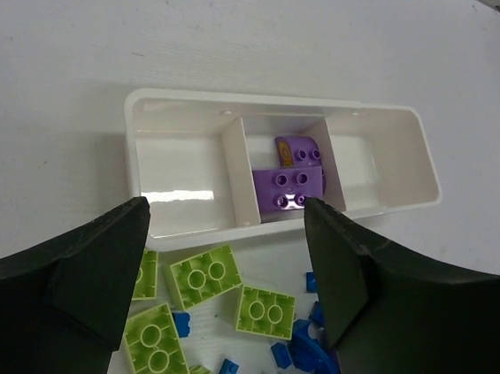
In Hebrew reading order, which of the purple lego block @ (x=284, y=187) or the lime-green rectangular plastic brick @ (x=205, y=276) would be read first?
the purple lego block
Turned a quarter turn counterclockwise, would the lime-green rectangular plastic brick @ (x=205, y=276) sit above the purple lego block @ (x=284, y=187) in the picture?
no
